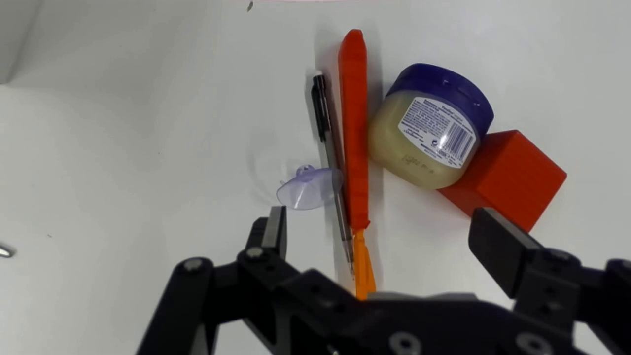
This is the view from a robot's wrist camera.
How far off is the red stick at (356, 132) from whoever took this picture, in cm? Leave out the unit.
23.5
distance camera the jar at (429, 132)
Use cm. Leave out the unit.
21.4
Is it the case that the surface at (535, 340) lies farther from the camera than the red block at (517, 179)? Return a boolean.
false
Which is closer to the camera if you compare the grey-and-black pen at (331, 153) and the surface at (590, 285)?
surface at (590, 285)
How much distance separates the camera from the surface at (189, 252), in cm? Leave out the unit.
23.5
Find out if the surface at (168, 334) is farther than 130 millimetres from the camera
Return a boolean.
false
